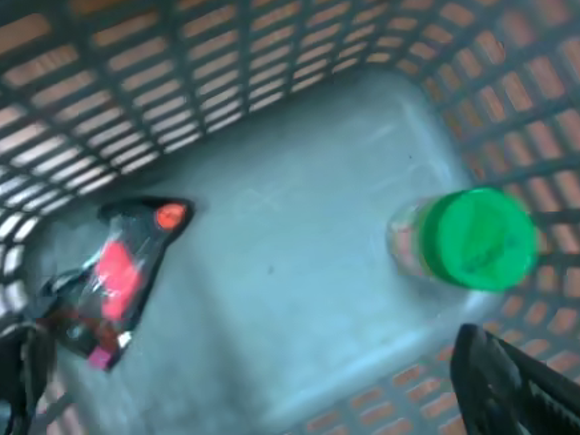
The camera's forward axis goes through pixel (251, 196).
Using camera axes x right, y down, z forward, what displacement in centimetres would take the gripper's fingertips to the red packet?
(-9.4, 2.5, 22.7)
